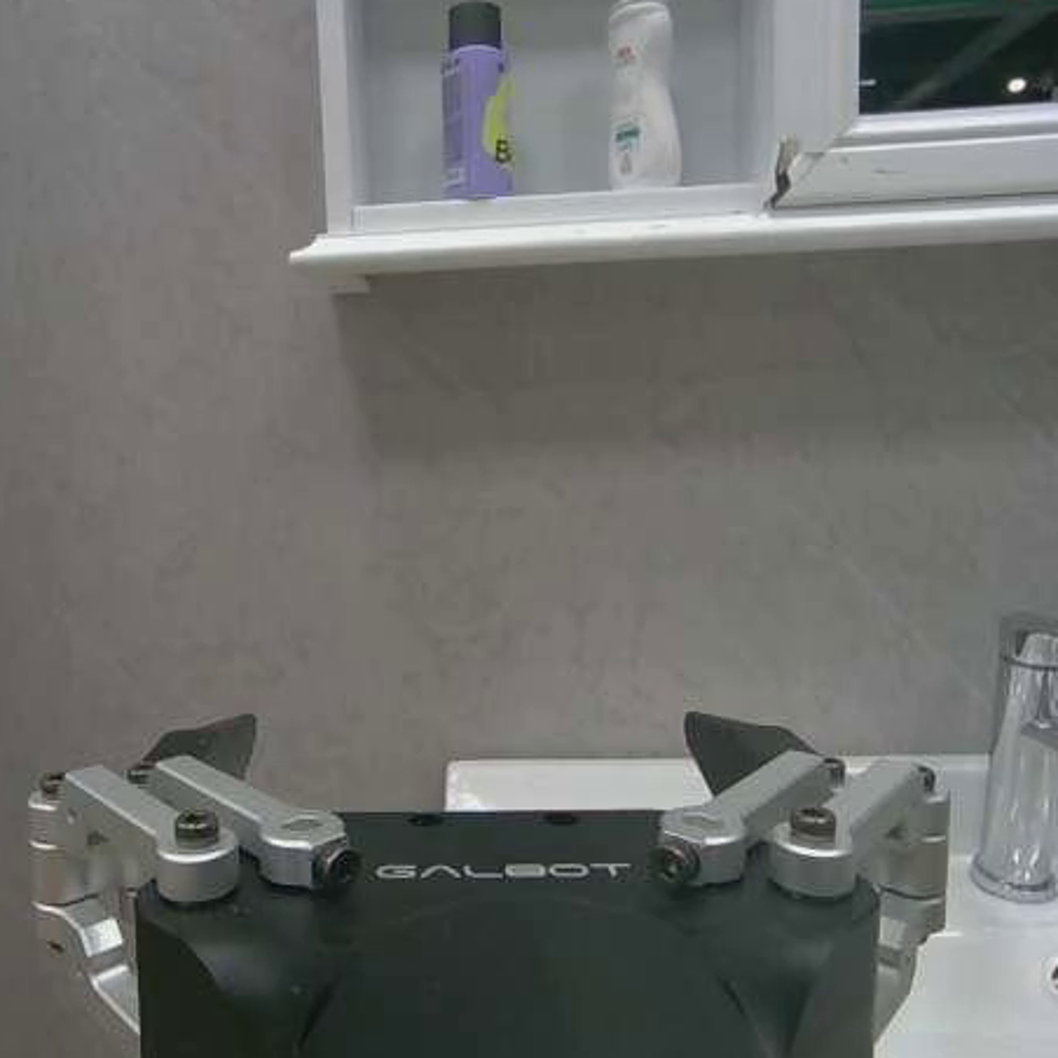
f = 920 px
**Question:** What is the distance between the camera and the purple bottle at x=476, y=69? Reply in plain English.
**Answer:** Close to 56.6 cm.

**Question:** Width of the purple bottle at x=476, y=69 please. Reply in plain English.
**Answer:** That'd be about 4.1 cm.

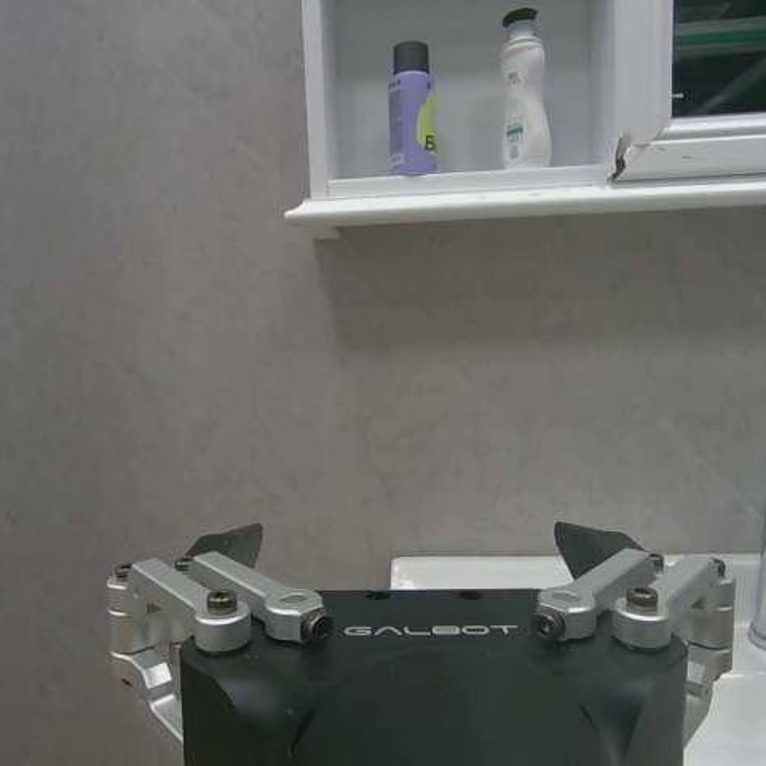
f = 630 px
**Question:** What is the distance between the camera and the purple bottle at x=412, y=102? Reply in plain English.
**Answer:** Close to 56.9 cm.

